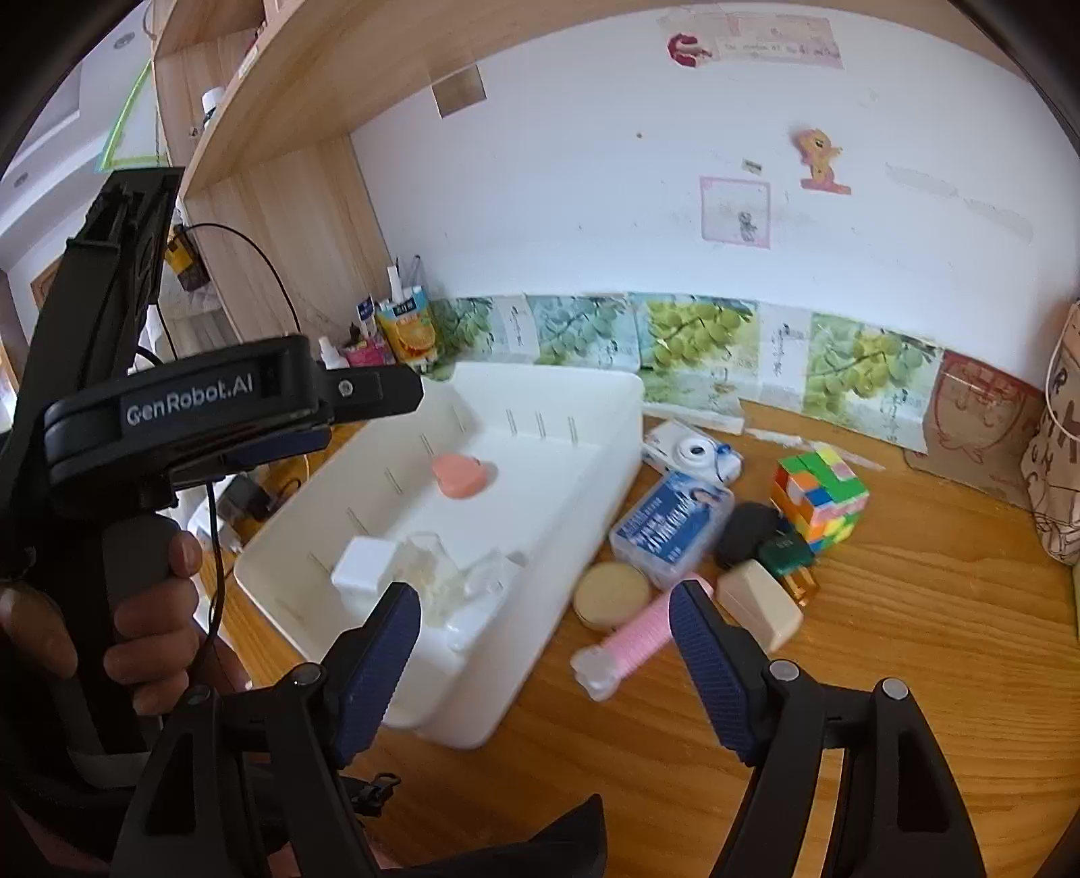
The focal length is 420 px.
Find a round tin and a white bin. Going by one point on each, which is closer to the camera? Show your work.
Round tin: pixel (613, 595), depth ≈ 27.3 cm
White bin: pixel (628, 433), depth ≈ 31.3 cm
Compare the depths: 27.3 < 31.3
Closer to the camera: round tin
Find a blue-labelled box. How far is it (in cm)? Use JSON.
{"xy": [671, 527], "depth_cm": 28.1}
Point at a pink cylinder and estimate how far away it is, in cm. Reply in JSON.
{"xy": [631, 646], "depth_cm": 23.4}
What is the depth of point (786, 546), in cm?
23.9
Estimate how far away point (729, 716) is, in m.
0.071
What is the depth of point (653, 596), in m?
0.276
